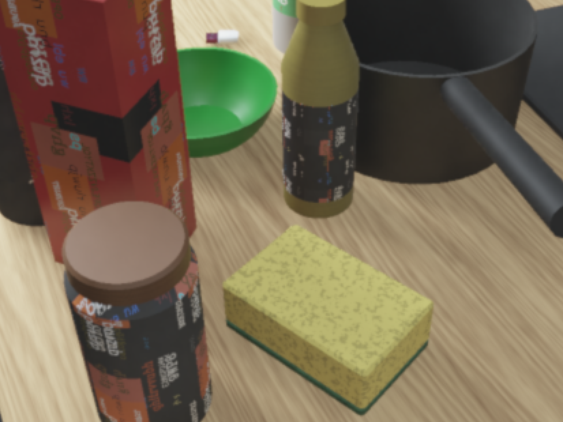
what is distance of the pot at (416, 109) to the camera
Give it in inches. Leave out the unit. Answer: 23.2
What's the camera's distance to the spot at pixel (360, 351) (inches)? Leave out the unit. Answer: 18.7
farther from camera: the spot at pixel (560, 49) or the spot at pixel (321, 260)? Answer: spot at pixel (560, 49)
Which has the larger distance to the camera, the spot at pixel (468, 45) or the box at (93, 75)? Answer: spot at pixel (468, 45)
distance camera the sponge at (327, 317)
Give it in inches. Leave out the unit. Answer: 19.4
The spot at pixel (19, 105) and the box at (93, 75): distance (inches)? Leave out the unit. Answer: 2.5
